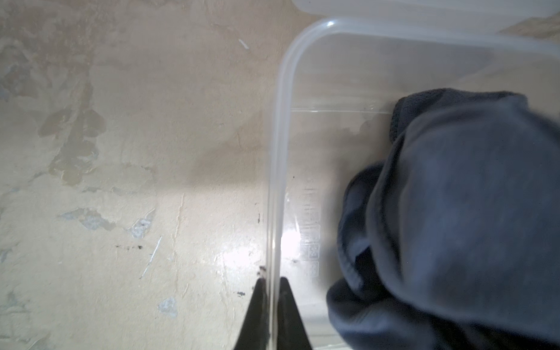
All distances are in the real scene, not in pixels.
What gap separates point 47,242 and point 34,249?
12mm

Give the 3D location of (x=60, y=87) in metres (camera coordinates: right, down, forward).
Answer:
(-0.168, -0.062, 0.147)

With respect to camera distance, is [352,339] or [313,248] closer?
[352,339]

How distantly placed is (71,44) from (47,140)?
71 mm

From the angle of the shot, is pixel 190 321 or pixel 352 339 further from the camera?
pixel 190 321

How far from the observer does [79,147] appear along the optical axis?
154mm

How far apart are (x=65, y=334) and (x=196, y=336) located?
0.363 feet

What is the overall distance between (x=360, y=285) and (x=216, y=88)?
170 millimetres

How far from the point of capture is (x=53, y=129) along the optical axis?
150mm

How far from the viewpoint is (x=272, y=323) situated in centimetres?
6.9

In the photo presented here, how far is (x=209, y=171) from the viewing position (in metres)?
0.17

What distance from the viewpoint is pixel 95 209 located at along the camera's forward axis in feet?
0.53

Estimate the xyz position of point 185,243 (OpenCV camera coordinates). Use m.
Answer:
(-0.081, 0.054, 0.171)

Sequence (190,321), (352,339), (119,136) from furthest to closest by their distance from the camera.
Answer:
(190,321)
(119,136)
(352,339)

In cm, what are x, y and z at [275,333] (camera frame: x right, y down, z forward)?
(-0.2, 4.8, 6.5)

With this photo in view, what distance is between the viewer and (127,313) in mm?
174

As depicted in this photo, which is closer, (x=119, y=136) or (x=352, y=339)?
(x=352, y=339)

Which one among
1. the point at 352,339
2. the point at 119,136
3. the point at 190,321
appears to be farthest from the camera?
the point at 190,321

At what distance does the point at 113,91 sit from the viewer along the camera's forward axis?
0.496 ft

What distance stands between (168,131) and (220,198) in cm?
6.4

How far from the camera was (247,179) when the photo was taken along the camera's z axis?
0.17 meters

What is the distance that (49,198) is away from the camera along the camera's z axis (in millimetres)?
156
